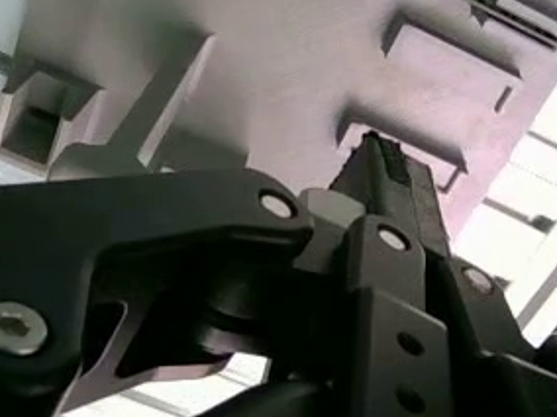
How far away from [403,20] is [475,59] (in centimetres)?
3.4

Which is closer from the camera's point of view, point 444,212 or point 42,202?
point 42,202

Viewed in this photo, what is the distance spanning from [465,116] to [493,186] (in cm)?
4.3

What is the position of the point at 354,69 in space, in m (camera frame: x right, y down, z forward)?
(0.033, -0.059, 0.334)

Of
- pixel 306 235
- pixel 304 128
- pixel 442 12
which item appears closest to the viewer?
pixel 306 235

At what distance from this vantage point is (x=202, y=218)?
10.8 cm

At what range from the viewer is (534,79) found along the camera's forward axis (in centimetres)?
32.8

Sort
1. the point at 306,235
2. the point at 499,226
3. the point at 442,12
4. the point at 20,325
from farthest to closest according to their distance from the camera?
the point at 499,226 > the point at 442,12 > the point at 306,235 > the point at 20,325

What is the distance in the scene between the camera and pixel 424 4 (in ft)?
1.044

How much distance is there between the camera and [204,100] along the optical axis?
34.7 centimetres

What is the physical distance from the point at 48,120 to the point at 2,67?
3.6 cm

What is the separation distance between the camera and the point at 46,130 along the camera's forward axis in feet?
1.119

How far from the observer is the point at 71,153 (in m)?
0.218

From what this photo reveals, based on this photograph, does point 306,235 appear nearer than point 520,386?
No

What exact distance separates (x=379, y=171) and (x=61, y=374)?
8.9cm

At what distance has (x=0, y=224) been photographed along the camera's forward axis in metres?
0.090

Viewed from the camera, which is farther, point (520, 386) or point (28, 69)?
point (28, 69)

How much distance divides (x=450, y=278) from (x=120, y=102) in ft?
0.833

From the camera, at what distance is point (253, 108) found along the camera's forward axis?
0.347 m

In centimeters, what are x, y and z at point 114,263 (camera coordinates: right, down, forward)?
(-2.0, 0.7, 9.5)

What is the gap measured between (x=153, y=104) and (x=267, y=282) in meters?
0.162

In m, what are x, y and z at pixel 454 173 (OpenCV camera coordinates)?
(0.078, -0.016, 0.343)

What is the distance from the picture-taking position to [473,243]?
1.242 feet
